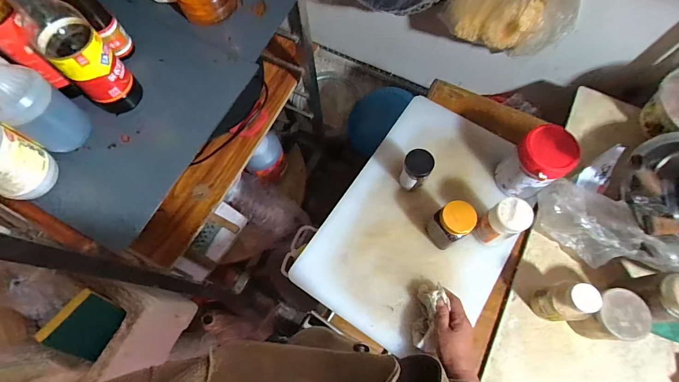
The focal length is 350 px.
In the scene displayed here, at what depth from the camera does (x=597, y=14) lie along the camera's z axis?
0.877 m

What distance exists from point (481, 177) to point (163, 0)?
743 millimetres

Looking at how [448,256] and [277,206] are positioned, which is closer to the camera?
[448,256]

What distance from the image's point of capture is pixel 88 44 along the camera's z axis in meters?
0.499

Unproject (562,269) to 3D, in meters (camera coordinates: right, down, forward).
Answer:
(0.450, 0.159, 0.713)

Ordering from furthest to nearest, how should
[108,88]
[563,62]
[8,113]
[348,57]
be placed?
[348,57] > [563,62] > [108,88] > [8,113]

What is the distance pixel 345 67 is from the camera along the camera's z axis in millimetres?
1382

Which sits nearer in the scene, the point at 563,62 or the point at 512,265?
the point at 512,265

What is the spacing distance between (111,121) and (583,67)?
3.541 feet

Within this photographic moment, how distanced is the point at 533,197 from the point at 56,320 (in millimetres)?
927

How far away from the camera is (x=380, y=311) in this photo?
0.680 meters

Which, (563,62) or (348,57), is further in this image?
(348,57)

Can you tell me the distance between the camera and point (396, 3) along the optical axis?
2.784 ft

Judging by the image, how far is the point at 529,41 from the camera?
0.846 metres

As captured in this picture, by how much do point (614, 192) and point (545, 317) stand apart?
275 millimetres

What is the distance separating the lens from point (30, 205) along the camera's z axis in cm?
54.3

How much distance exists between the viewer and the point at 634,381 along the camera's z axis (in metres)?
0.607

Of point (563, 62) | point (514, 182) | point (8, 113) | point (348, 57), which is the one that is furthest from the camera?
point (348, 57)

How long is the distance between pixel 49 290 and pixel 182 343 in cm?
59.0

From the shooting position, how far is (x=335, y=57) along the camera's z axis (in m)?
1.372

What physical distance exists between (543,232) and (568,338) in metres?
0.199

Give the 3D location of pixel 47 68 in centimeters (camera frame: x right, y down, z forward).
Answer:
(-45.4, -19.1, 54.8)

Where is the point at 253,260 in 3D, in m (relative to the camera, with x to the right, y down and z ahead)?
(-0.298, 0.241, 1.217)
